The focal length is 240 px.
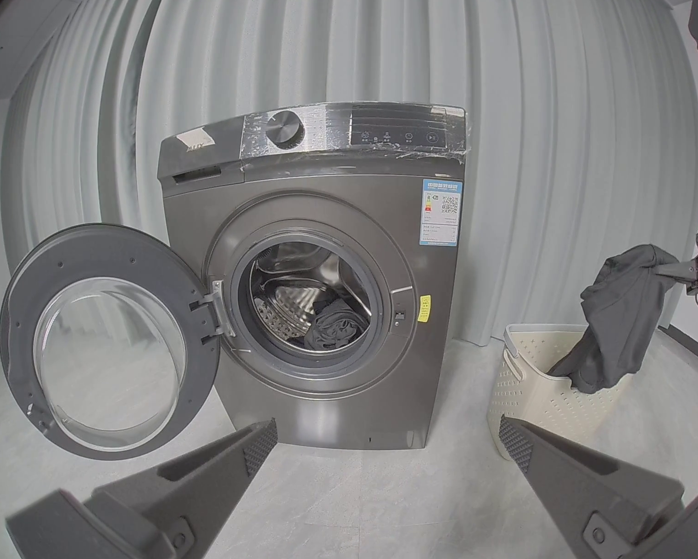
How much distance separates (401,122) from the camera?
13.33 inches

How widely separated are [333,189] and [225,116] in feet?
2.94

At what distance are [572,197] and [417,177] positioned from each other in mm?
1017

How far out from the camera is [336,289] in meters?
0.76

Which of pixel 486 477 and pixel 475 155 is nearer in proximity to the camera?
pixel 486 477

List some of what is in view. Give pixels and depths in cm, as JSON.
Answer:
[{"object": "dial", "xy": [283, 127], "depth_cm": 35.1}, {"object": "pale sticker", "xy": [192, 138], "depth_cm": 38.9}]

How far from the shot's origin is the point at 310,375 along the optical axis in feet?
1.72

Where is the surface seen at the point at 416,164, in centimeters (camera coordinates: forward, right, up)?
(35.6, 10.3, 18.7)

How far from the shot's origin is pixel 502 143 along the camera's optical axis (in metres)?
0.78

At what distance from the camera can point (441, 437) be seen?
2.024ft

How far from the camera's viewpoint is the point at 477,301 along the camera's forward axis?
40.13 inches

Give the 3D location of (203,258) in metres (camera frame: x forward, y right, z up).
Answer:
(0.467, -0.306, 0.047)

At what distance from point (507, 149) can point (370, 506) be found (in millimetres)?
1301

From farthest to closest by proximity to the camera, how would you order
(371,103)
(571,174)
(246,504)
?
(571,174)
(246,504)
(371,103)

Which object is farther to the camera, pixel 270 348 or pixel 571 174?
pixel 571 174

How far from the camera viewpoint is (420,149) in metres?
0.34

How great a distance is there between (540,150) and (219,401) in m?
1.66

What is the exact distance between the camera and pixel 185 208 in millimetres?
435
